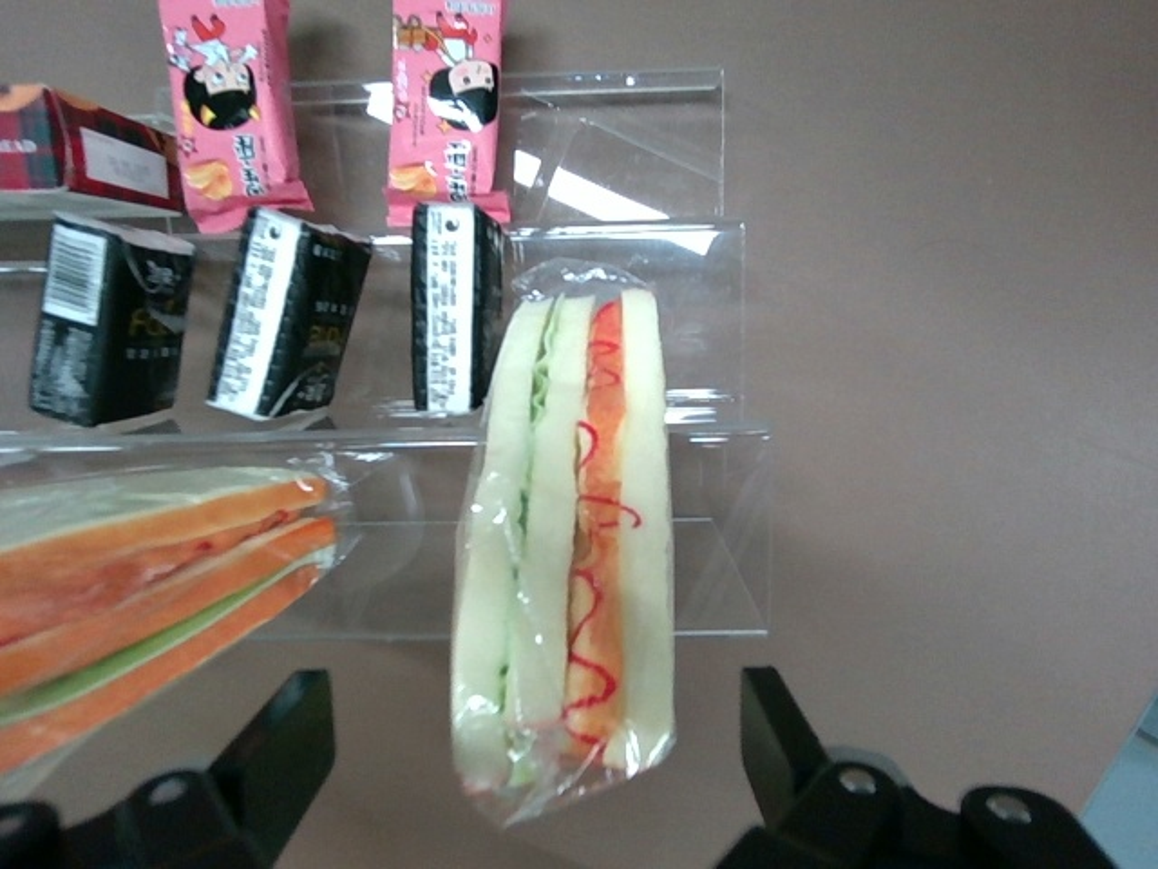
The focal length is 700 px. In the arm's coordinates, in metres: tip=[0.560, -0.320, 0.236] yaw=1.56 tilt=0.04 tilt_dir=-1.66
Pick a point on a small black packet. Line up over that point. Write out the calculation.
Small black packet: at (105, 357)
Where the gripper would land: (543, 675)
Gap right in the picture ~ -0.172 m
Gap up in the picture ~ 0.073 m
Picture right, in the arm's axes = (cos(yaw), sin(yaw)) = (cos(1.56), sin(1.56)) = (0.011, 1.000)
Picture up, in the arm's axes = (-sin(yaw), cos(yaw)) = (-1.000, 0.011)
Move = gap right * picture right + gap up * picture up = -0.172 * (0.011, 1.000) + 0.073 * (-1.000, 0.011) = (-0.075, -0.171) m
New position = tip + move = (0.560, -0.320) + (-0.075, -0.171) = (0.485, -0.491) m
Length of the move = sqrt((-0.075)**2 + (-0.171)**2) = 0.187 m
Lined up already (within 0.02 m)? 0.187 >= 0.02, so no
